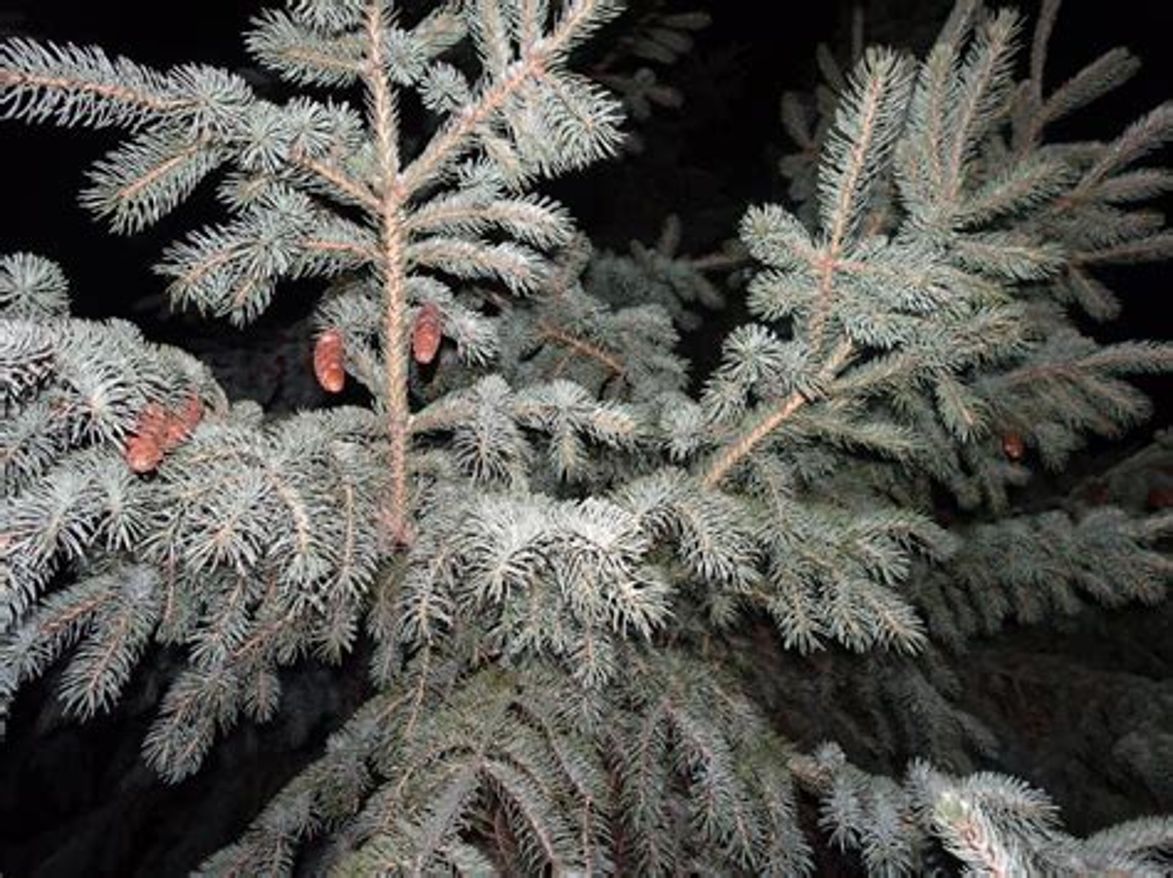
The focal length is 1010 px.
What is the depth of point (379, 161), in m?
1.144
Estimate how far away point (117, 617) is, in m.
1.121
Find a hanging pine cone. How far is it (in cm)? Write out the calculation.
Position in the image: (147, 441)
Endpoints: (137, 471), (157, 404)
Apparent size = √((157 - 137)² + (471 - 404)²) = 70 px
Actual size ≈ 7.0 cm
Distance from the camera = focal length · actual size / apparent size = 1010 · 7.0 / 70 = 101.0 cm
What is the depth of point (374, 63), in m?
1.084
